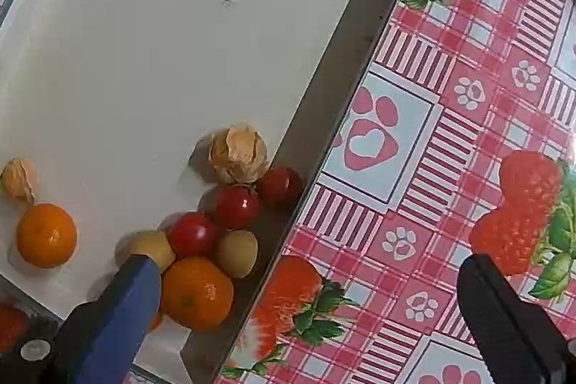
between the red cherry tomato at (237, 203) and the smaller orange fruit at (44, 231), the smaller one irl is the red cherry tomato.
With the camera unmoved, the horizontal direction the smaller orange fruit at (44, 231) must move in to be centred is right.
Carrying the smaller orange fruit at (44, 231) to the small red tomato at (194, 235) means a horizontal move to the right in the frame.
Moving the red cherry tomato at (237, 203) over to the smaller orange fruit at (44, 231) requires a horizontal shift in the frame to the left.
